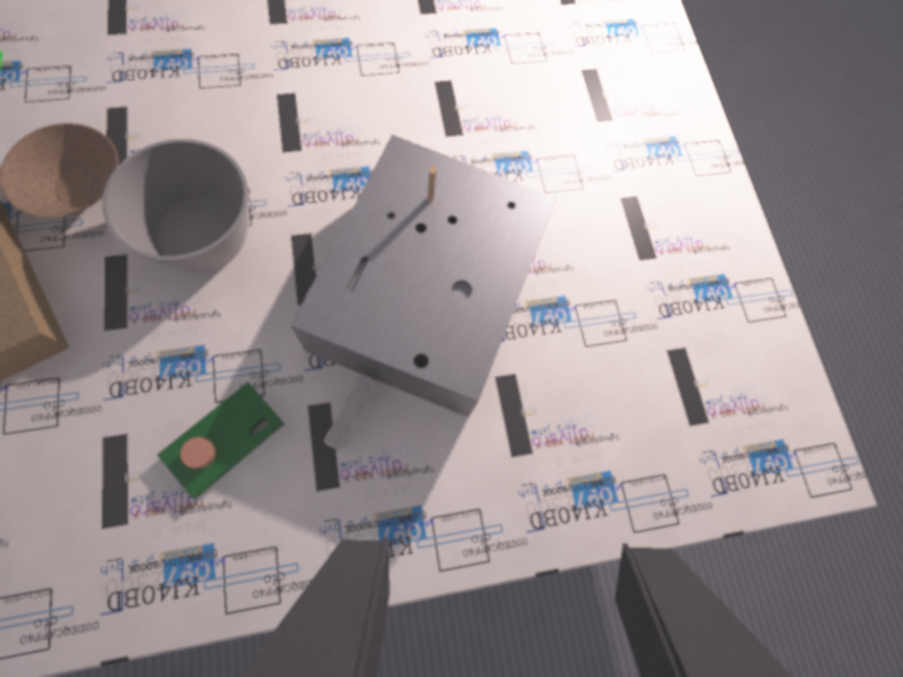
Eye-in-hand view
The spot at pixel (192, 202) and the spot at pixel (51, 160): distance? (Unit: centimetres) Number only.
14
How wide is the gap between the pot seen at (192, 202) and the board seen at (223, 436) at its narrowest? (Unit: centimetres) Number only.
11
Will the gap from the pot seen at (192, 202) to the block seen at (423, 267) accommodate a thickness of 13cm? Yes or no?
no
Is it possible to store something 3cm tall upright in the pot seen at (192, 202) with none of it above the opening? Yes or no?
yes
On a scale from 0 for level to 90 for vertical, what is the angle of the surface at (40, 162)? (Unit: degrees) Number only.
45
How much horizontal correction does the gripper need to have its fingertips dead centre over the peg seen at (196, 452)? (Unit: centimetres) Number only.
20
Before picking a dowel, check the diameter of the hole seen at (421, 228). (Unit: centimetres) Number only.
1
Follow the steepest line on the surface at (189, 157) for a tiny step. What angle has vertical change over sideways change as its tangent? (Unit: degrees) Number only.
77
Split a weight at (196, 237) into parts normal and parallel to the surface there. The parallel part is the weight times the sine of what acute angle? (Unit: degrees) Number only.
0
